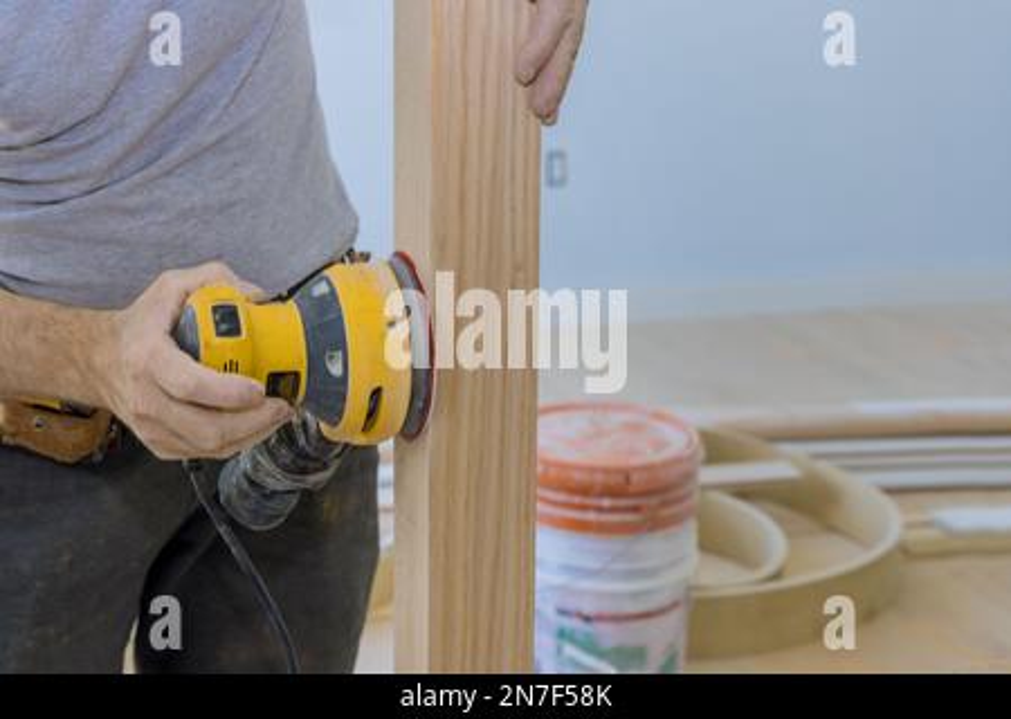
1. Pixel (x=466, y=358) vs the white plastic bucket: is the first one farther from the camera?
no
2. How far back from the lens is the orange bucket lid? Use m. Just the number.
3.68
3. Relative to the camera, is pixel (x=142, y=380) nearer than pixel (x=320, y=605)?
yes
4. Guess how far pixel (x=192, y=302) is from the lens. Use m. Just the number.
2.24
